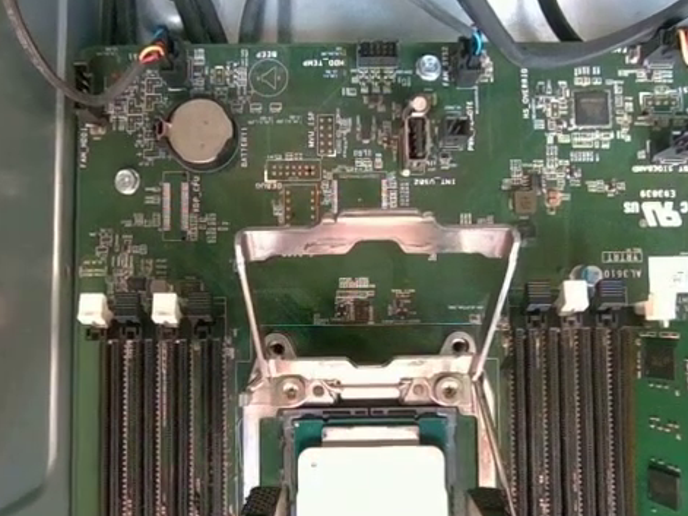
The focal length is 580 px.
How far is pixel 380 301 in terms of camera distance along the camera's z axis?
0.18 metres

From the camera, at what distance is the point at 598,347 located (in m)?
0.17

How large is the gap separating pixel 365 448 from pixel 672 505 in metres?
0.08

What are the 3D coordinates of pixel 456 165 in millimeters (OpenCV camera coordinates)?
(35, -29, 183)

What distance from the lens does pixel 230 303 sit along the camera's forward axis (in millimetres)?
177

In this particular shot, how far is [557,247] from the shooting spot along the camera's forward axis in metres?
0.18

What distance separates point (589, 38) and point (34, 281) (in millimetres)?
193

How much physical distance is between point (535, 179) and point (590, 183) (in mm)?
18

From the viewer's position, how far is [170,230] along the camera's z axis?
179 mm

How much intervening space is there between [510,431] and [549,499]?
0.02 metres

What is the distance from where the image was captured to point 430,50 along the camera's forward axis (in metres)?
0.19

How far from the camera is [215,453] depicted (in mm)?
171

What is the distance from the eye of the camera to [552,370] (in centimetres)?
17.3

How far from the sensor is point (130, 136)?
0.599 feet

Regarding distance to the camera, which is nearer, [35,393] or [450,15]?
[35,393]

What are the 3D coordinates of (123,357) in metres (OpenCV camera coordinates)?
(-0.066, 0.030, 0.172)

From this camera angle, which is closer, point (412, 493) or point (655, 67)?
point (412, 493)

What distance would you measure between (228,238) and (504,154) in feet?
0.29

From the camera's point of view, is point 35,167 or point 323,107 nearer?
point 35,167

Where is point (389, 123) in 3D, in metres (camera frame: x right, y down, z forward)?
(0.014, -0.042, 0.184)

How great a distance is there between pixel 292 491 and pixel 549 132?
0.444 feet
